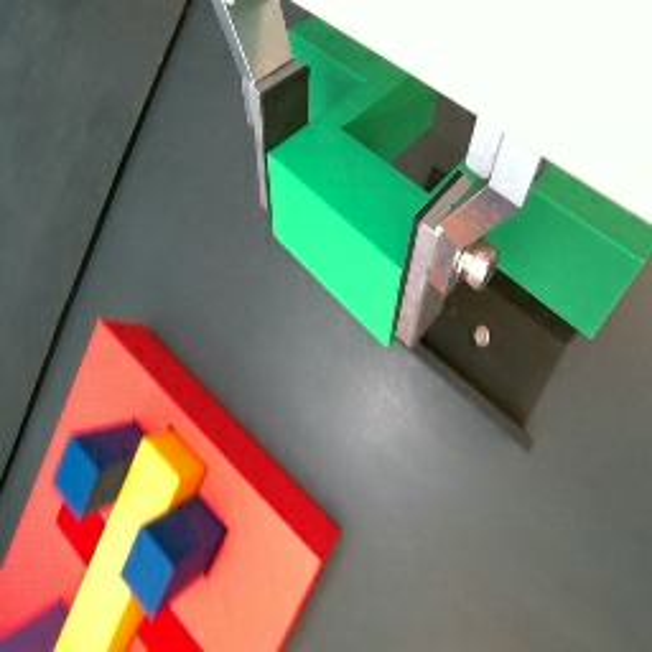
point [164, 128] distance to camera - 0.382 meters
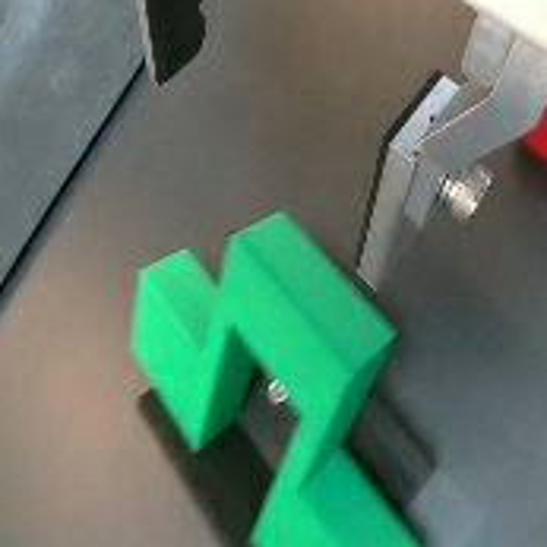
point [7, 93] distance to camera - 0.320 meters
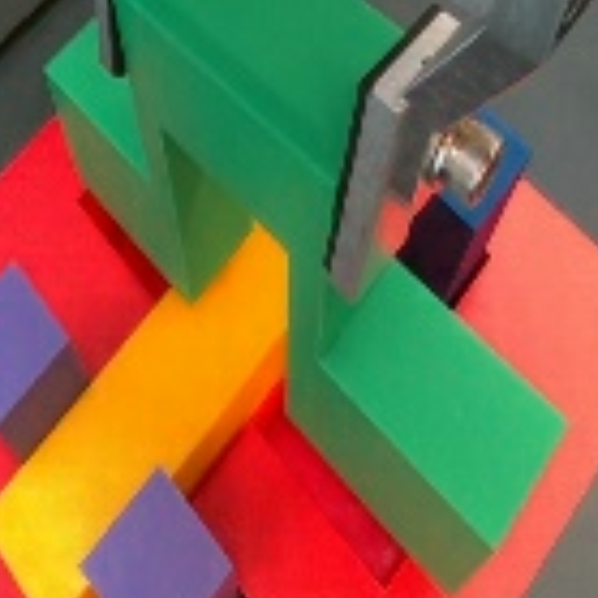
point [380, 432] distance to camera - 0.173 meters
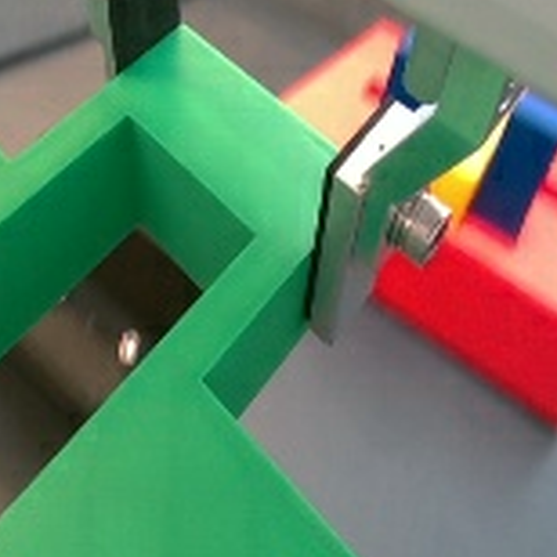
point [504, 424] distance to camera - 0.345 meters
